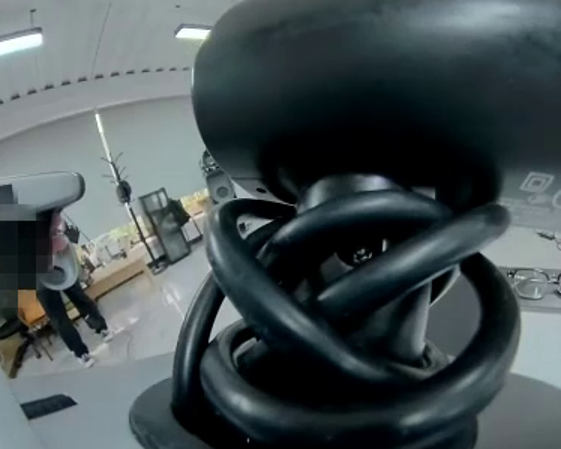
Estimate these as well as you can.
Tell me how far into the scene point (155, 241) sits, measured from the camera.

Point (155, 241) sits about 313.5 centimeters away.

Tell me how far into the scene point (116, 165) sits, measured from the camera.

Point (116, 165) sits about 275.9 centimeters away.

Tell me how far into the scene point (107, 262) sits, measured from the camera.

Point (107, 262) sits about 282.2 centimeters away.

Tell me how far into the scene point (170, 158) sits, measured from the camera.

Point (170, 158) sits about 358.5 centimeters away.

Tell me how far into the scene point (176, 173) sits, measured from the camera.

Point (176, 173) sits about 368.7 centimeters away.

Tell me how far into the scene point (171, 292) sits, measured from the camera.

Point (171, 292) sits about 237.0 centimeters away.

